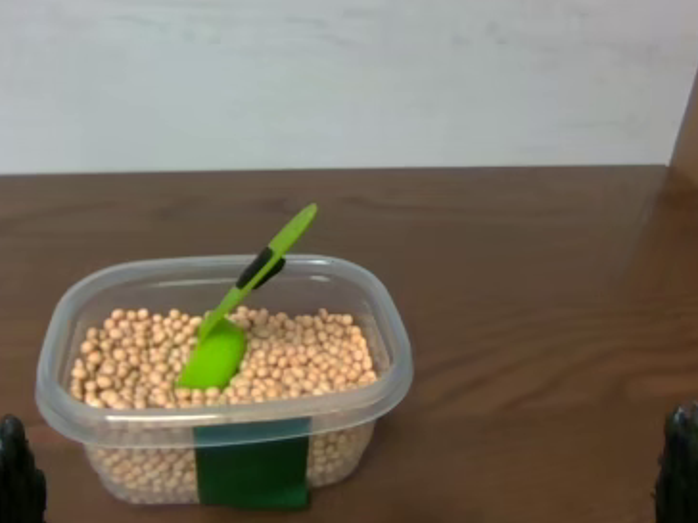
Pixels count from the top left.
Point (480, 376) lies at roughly 368 millimetres from the camera.
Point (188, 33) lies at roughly 540 millimetres from the camera.
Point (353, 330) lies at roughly 326 millimetres from the camera.
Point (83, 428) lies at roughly 231 millimetres from the camera.
